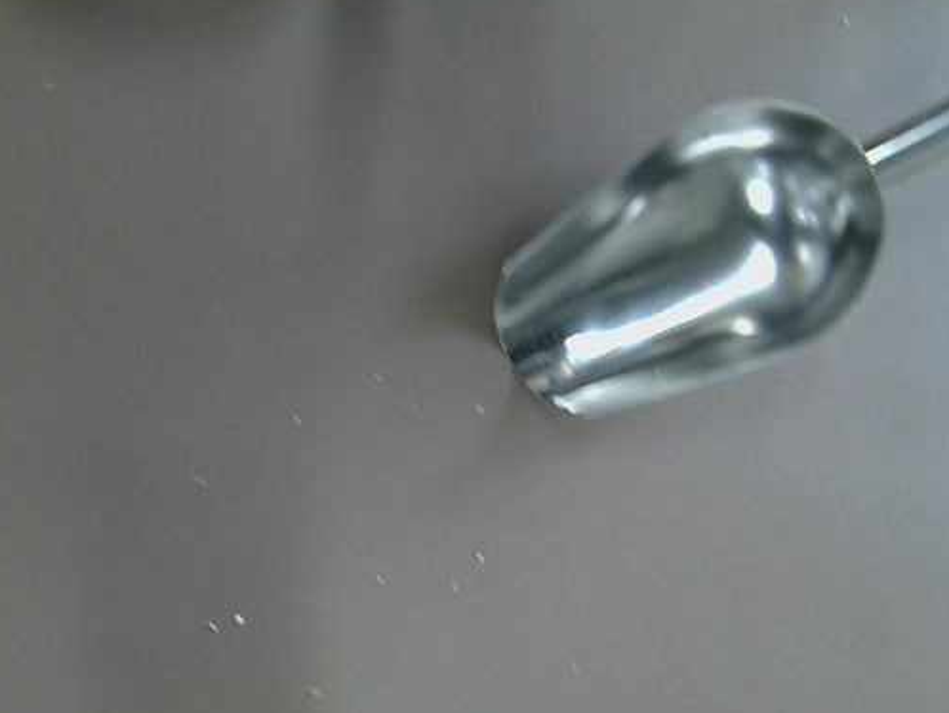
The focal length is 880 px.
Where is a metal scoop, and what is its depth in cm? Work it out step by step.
Pixel: (711, 258)
Opposite edges: (709, 111), (849, 304)
Apparent size = √((849 − 709)² + (304 − 111)²) = 238 px
Physical size ≈ 9.0 cm
Depth = focal length × physical size / apparent size = 880 × 9.0 / 238 = 33.3 cm
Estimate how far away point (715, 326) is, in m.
0.34
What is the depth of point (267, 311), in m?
0.36
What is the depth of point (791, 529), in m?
0.38
